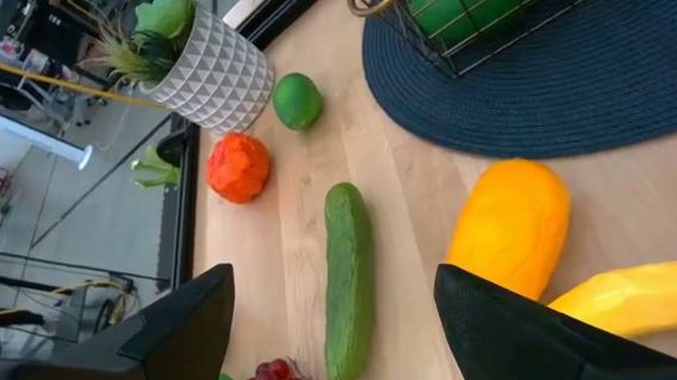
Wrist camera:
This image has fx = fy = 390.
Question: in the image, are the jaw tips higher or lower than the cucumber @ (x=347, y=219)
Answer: lower

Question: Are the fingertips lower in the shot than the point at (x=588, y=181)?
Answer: yes

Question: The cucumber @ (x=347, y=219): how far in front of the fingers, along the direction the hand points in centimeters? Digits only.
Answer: 19.5

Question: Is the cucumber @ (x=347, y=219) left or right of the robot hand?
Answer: right

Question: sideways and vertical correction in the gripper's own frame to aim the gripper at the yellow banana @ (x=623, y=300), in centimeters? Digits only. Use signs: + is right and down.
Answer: 14.3, 4.3

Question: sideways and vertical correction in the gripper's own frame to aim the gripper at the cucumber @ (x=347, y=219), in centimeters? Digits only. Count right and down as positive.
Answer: 2.8, 5.1

